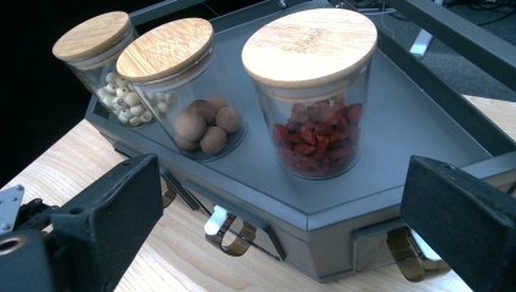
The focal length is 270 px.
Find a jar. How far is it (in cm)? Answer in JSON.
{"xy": [307, 52], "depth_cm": 12.7}
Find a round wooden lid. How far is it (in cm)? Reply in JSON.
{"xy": [90, 39], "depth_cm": 21.0}
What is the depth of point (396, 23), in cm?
161.0
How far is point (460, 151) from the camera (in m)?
0.169
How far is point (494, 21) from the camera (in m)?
1.384
